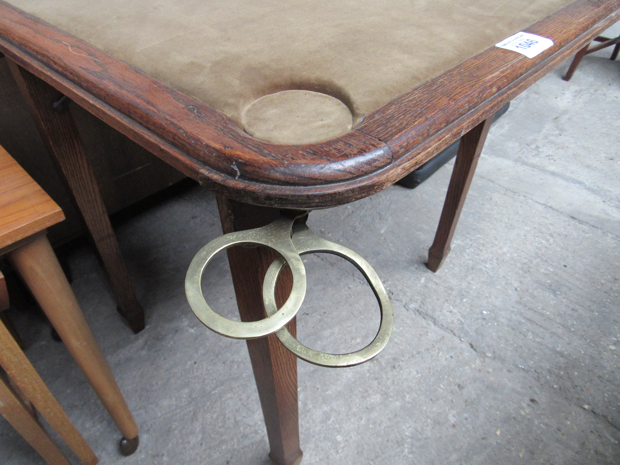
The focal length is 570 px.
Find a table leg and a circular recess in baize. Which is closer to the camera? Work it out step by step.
Table leg: pixel (80, 185), depth ~ 88.1 cm
Circular recess in baize: pixel (297, 118), depth ~ 48.8 cm
Depths: 48.8 < 88.1
Closer: circular recess in baize
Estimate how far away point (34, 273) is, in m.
0.650
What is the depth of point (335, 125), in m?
0.482
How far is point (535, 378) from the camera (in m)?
1.023
